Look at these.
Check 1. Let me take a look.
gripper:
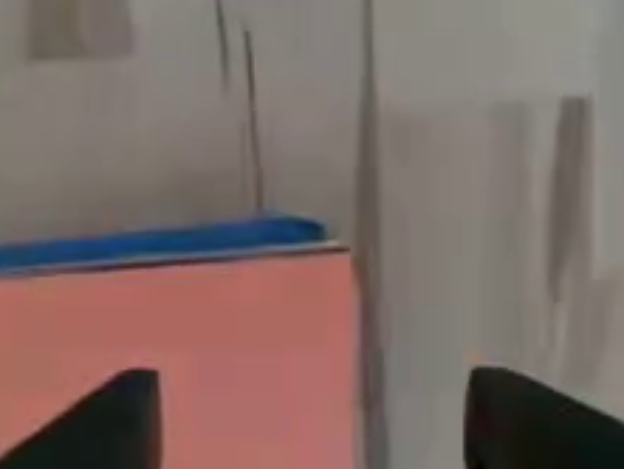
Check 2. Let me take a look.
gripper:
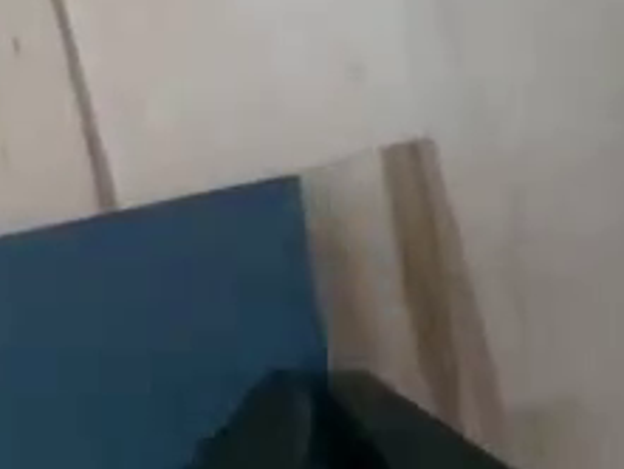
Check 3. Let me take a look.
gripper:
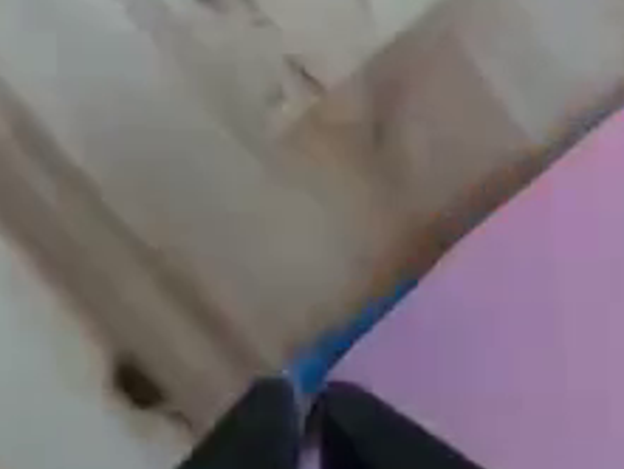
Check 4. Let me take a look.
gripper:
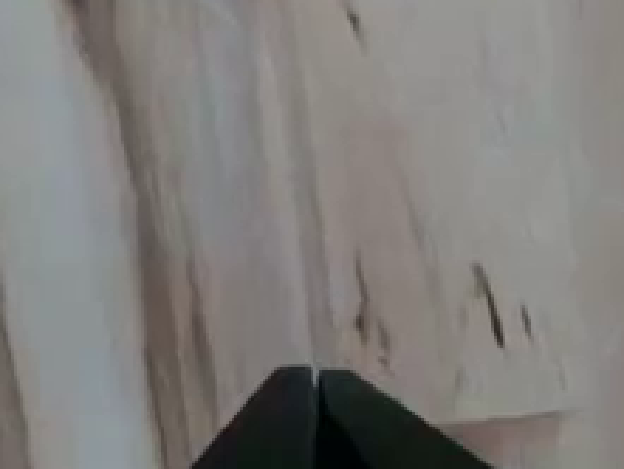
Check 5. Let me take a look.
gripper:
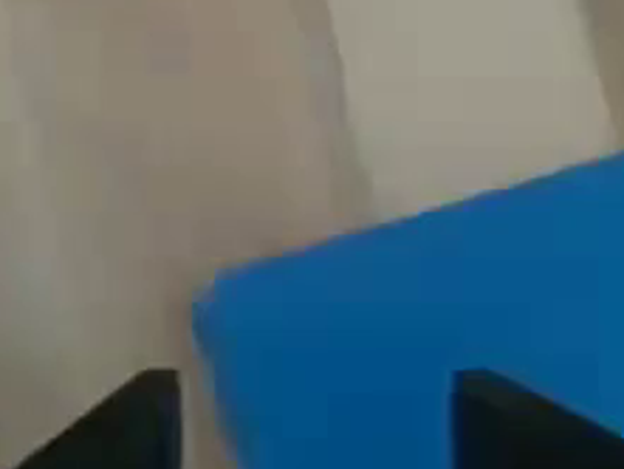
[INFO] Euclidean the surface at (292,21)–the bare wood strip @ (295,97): 1.1cm
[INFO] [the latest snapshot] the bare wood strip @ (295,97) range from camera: 13.4cm
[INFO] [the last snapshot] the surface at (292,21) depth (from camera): 13.5cm
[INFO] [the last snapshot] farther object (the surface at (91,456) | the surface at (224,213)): the surface at (224,213)
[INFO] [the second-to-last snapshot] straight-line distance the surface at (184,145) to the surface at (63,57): 2.8cm
